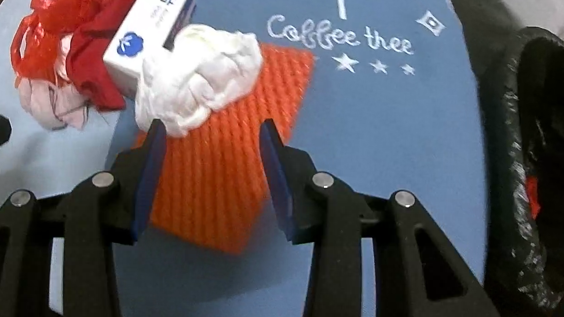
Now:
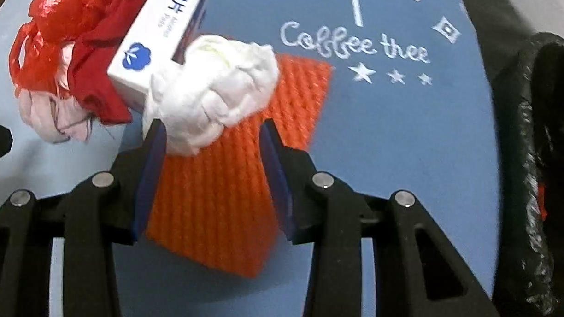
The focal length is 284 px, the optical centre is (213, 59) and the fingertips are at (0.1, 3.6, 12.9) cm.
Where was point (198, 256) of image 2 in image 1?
[187, 233]
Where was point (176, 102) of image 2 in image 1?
[165, 84]
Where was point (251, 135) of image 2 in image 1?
[237, 119]
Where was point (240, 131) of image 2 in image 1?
[226, 115]
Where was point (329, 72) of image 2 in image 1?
[312, 61]
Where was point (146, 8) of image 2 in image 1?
[140, 1]
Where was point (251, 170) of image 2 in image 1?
[236, 151]
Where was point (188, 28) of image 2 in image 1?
[178, 19]
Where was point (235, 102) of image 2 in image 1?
[221, 86]
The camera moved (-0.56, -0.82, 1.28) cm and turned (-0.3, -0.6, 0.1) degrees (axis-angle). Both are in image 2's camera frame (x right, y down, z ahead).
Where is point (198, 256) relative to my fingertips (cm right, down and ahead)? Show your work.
Match in image 1: (187, 233)
Lens distortion: too large to triangulate
Depth: about 12.3 cm
Right of the camera: about -0.8 cm
Down from the camera: about 10.4 cm
From the fingertips = (right, down, depth) - fingertips = (-0.8, 10.4, 12.3) - (0.1, 3.6, 12.9) = (-0.9, 6.8, -0.6) cm
Between the fingers? no
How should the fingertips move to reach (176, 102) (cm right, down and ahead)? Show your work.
Match in image 1: (165, 84)
Lens distortion: small
Corrected for the turn = (165, 84) rotated by (0.3, 0.6, -0.1) degrees = (168, 83)
Shift in y = 83 - 102 = -19 px
Pixels from centre = 83 - 59 = 24 px
Depth = (focal length * move down - pixels from centre * move ahead) / shift = (284 * (-0.82) - 24 * 1.28) / (-19) = (-232.88 - 30.72) / (-19) = -263.6 / (-19) = 13.9 cm
Right of the camera = (x - centre x) * depth / focal length = (176 - 213) * 13.9 / 284 = -1.8 cm
Down from the camera = (y - centre y) * depth / focal length = (102 - 59) * 13.9 / 284 = 2.1 cm
From the fingertips = (right, down, depth) - fingertips = (-1.8, 2.1, 13.9) - (0.1, 3.6, 12.9) = (-1.9, -1.5, 1.0) cm
Between the fingers? maybe
